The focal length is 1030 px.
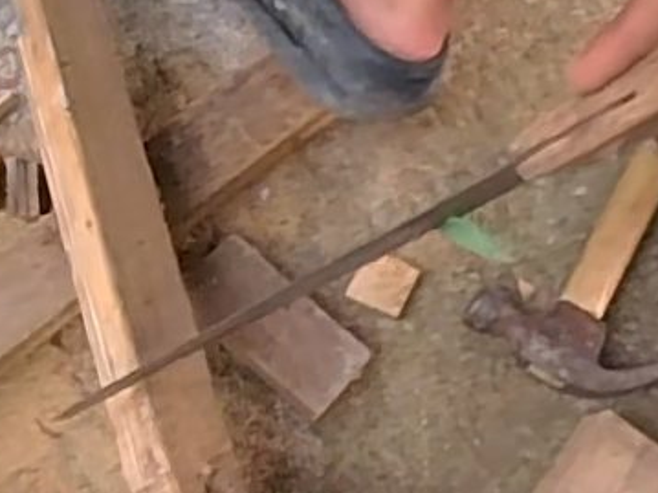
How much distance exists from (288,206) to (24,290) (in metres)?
0.181

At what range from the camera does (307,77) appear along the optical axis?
631 mm

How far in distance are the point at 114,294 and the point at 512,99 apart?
0.320 meters

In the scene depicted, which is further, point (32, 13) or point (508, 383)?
point (508, 383)

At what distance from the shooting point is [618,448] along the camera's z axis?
0.618 meters

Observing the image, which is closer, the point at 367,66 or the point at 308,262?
the point at 367,66

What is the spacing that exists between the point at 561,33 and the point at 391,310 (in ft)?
0.769

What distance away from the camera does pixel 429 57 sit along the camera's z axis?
622 mm

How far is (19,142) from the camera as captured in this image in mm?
667

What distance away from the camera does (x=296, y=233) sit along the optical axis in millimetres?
674

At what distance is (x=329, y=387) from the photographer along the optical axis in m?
0.615

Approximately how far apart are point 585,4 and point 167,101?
296 mm

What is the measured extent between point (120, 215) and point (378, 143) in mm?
207

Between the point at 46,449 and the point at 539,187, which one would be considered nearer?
the point at 46,449

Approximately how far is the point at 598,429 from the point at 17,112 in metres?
0.419

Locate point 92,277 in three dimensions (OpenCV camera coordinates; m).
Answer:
(-0.132, 0.017, 0.561)

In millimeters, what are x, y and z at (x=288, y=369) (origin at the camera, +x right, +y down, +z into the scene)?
(-25, 74, 616)

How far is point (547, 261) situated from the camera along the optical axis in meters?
0.692

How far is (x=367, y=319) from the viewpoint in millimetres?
662

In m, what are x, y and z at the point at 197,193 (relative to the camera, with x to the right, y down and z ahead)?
(-0.082, -0.033, 0.634)

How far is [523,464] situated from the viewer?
0.656 metres
